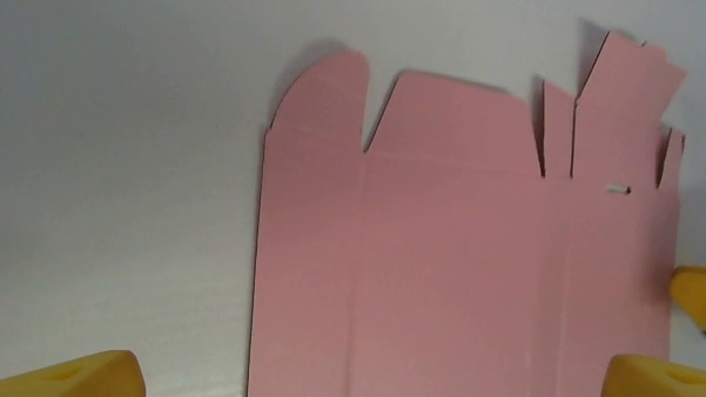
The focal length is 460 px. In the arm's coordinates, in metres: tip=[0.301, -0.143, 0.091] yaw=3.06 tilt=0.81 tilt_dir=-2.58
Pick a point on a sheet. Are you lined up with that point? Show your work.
Sheet: at (458, 297)
Spot straight below the gripper: (230, 305)
Error right in the image ~ 0.110 m
Error up in the image ~ -0.012 m
Image right, in the arm's axes = (cos(yaw), sin(yaw)) = (cos(3.06), sin(3.06)) = (-0.997, 0.082)
Image up, in the arm's axes = (-sin(yaw), cos(yaw)) = (-0.082, -0.997)
Move = error right * image right + error up * image up = 0.110 * (-0.997, 0.082) + (-0.012) * (-0.082, -0.997) = (-0.109, 0.021) m
Target = tip + move = (0.301, -0.143) + (-0.109, 0.021) = (0.192, -0.122) m
Length of the move = sqrt((-0.109)**2 + 0.021**2) = 0.111 m
Lined up (within 0.02 m)? 0.111 >= 0.02, so no
